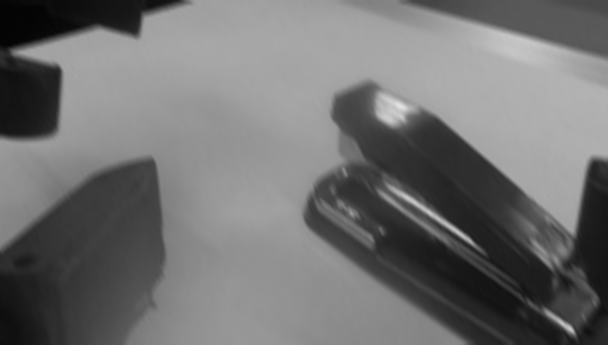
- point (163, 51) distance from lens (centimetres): 41.6
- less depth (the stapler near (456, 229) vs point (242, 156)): stapler near (456, 229)
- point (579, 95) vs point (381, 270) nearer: point (381, 270)
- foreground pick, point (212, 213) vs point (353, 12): point (212, 213)
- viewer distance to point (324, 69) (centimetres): 36.9
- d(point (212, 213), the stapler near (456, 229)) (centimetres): 11.8
